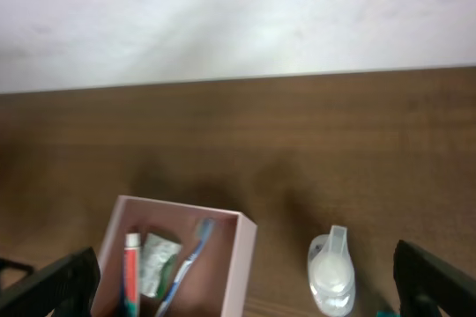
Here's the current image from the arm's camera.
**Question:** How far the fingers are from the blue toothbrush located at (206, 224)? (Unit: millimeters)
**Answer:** 373 mm

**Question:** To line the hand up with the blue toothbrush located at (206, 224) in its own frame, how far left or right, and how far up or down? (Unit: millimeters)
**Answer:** 46 mm left; 217 mm down

